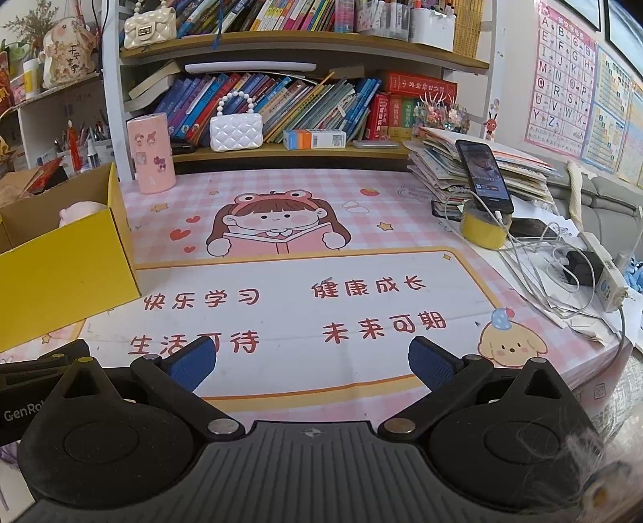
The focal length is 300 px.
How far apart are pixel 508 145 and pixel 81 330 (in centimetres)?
138.9

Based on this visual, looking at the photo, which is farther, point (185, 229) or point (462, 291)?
point (185, 229)

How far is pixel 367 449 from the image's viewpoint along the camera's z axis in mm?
49

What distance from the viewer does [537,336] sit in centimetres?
27.5

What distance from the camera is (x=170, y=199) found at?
524 mm

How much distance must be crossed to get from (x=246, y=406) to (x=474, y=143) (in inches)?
21.89

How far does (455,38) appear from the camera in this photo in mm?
521

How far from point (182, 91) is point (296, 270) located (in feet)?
1.90

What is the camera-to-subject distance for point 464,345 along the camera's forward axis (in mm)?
272

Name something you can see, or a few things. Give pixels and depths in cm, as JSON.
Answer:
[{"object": "yellow tape roll", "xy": [484, 225], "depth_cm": 40.6}, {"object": "pink cylinder holder", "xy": [152, 153], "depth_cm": 50.4}, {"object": "toy", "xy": [80, 209], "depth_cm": 30.4}, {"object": "box", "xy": [60, 282], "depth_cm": 23.6}, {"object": "white quilted handbag", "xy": [236, 133], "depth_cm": 62.6}]

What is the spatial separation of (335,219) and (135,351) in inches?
13.60

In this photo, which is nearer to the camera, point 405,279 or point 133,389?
point 133,389

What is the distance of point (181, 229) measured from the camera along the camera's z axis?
17.16 inches

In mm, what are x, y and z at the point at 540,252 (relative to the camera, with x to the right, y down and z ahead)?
(388, -25, 398)

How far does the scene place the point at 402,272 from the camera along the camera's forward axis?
36.7cm

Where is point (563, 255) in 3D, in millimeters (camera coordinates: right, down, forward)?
(409, -19, 358)

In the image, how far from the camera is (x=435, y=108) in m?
0.64

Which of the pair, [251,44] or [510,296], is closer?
[510,296]
